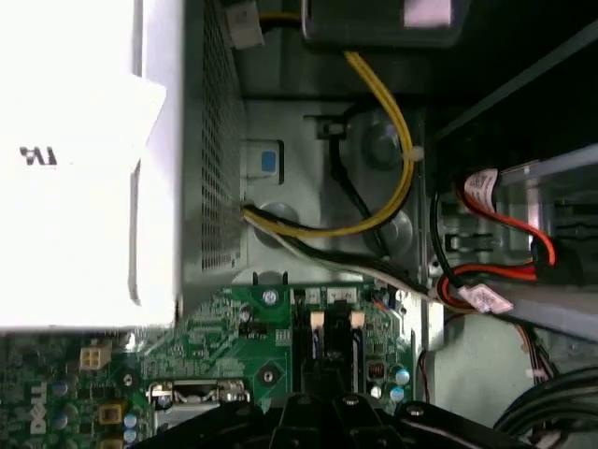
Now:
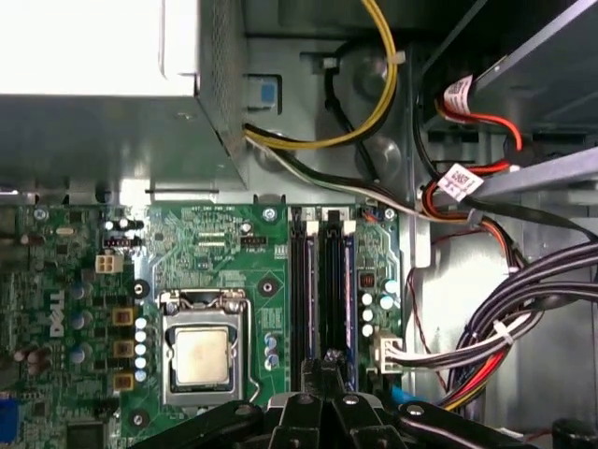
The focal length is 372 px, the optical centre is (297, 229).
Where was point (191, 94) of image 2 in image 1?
[171, 326]
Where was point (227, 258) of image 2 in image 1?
[224, 345]
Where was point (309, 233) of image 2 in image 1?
[314, 326]
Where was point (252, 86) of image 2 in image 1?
[252, 153]
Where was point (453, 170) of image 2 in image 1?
[478, 289]
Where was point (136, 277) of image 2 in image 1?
[126, 367]
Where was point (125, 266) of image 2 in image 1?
[113, 355]
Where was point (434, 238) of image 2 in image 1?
[447, 316]
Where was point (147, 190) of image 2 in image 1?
hidden
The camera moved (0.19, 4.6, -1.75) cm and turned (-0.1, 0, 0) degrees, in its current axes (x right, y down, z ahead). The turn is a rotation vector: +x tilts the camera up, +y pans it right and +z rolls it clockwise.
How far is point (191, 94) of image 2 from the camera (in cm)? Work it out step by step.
Same point in image 1: (171, 326)
Lens distortion: small
Without the rotation = (171, 326) rotated by (0.1, 0, 0) degrees = (171, 325)
Parallax in y = 325 − 94 = 231 px
Pixels from centre = 325 − 229 = 96 px
Depth = (focal length × move down − pixels from centre × move ahead) ÷ parallax = (372 × 4.6 − 96 × (-1.75)) ÷ 231 = (1711.2 − (-168)) ÷ 231 = 1879.2 ÷ 231 = 8.1 cm
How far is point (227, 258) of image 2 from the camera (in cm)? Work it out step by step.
Same point in image 1: (224, 345)
Lens distortion: small
Without the rotation = (224, 345) rotated by (0.1, 0, 0) degrees = (224, 344)
Parallax in y = 344 − 258 = 86 px
Pixels from centre = 344 − 229 = 115 px
Depth = (focal length × move down − pixels from centre × move ahead) ÷ parallax = (372 × 4.6 − 115 × (-1.75)) ÷ 86 = (1711.2 − (-201.25)) ÷ 86 = 1912.45 ÷ 86 = 22.2 cm
